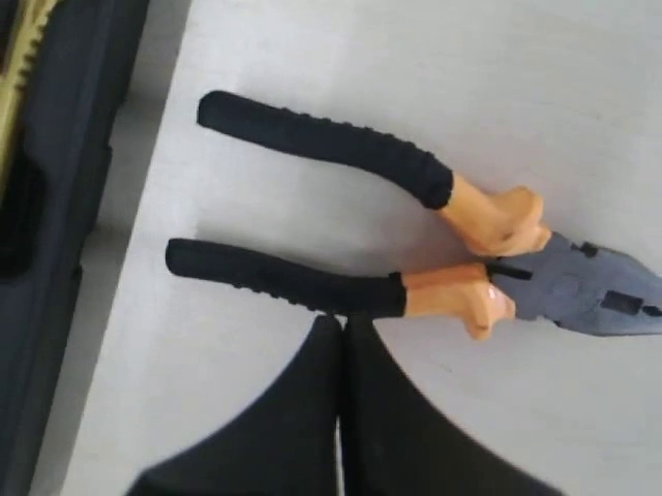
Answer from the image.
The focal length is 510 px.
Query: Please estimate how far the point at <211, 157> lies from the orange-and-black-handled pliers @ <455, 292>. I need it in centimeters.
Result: Roughly 7.9 cm
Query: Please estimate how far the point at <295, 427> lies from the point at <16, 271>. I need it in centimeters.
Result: Roughly 11.0 cm
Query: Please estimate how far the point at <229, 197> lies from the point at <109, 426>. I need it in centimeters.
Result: Roughly 8.6 cm
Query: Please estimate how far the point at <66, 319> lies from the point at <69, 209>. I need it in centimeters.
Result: Roughly 3.6 cm
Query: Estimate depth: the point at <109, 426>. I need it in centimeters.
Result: Roughly 16.7 cm
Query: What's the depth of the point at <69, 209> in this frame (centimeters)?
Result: Roughly 14.1 cm
